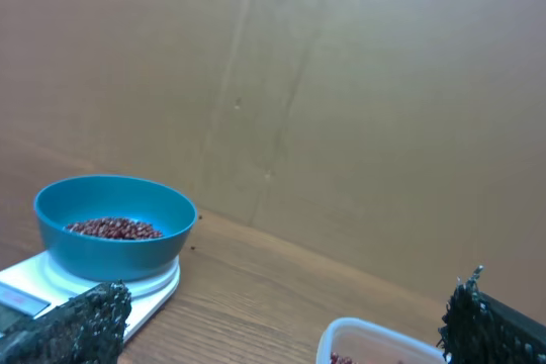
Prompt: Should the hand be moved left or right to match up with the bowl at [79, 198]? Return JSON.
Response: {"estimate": "left"}

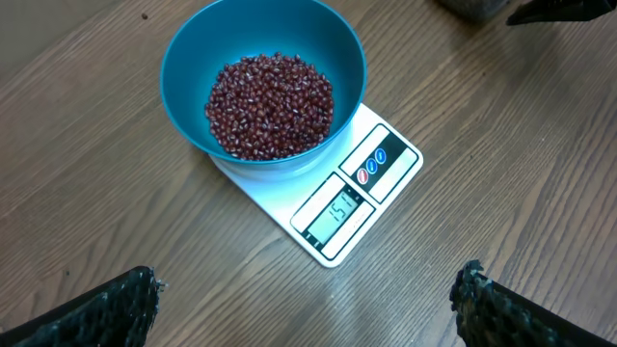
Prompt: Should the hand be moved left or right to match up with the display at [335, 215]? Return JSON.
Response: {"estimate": "right"}

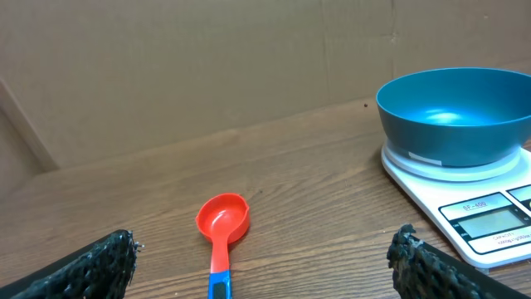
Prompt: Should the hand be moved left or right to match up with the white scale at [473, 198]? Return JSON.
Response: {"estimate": "right"}

